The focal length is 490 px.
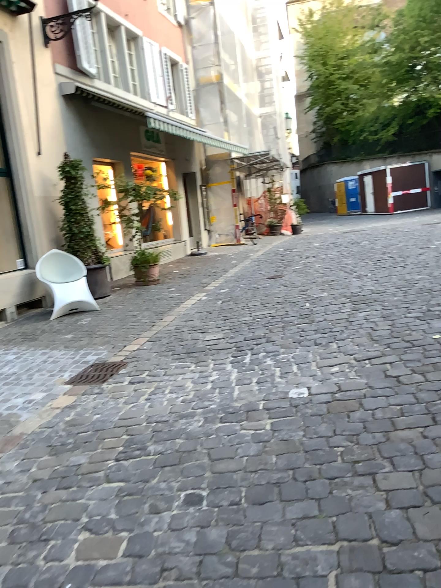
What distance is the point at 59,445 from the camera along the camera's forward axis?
119 inches

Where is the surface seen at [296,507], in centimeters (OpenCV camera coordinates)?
(32, 92, 203)

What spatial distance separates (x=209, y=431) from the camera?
284 cm

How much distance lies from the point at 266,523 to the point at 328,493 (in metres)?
0.30

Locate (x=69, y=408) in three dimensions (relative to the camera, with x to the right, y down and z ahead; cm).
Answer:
(-111, 89, 358)

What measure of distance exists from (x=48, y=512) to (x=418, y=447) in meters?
1.78

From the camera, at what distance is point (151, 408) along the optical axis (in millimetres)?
3338

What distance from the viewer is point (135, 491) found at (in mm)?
2365

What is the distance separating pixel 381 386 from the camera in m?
3.01

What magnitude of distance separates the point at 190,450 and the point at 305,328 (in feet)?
7.22

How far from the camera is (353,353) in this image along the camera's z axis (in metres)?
3.67

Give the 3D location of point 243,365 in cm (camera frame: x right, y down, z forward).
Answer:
(19, 63, 393)

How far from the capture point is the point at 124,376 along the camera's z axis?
415 centimetres

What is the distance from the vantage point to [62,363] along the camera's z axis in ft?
15.1

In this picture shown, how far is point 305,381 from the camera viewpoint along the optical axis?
3.34 m

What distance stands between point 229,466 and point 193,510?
1.13ft

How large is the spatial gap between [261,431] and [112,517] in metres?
0.92
